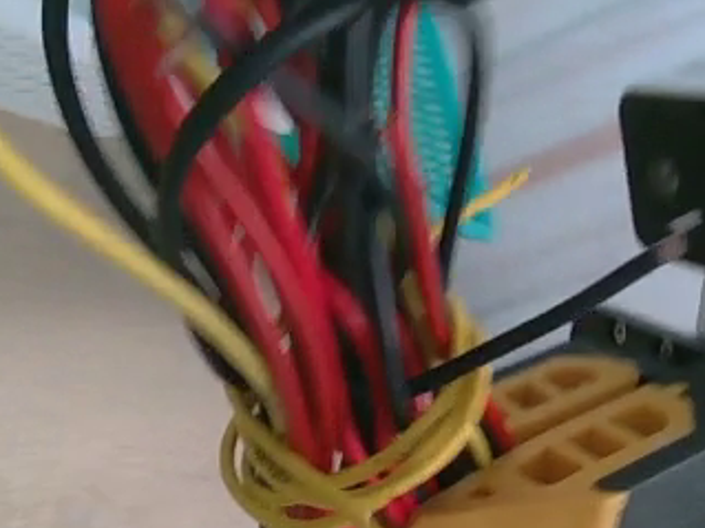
> Distance from the spot at pixel (416, 71) to the spot at pixel (367, 215) in millimeters? Roughly is fine. Just the number.
584
> Distance of the spot at pixel (416, 71) from the lens in millimeters? Roughly is fine. Just the number.
687
> Estimate how far from the lens the spot at pixel (270, 412) is. Use millimeters. Roughly is fine. Just the number.
131
